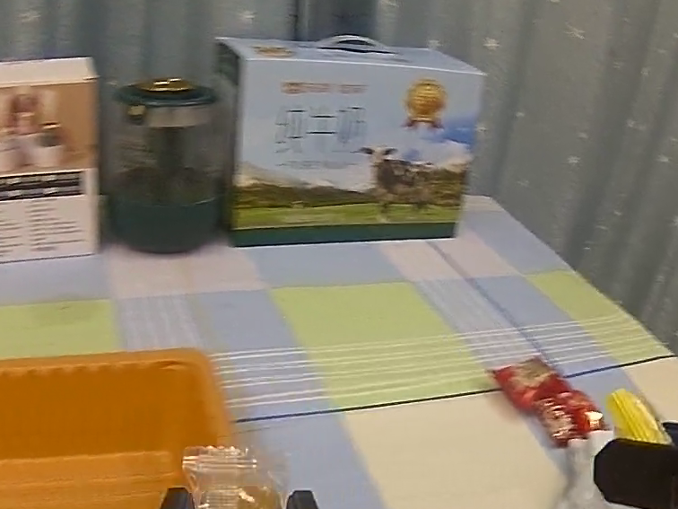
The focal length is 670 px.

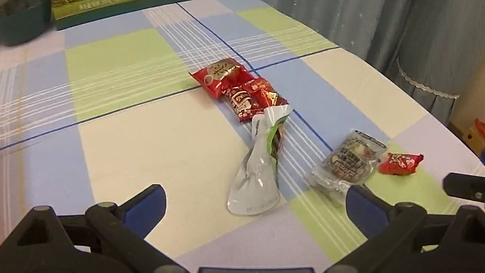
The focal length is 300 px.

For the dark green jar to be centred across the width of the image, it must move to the right.
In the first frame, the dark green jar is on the left.
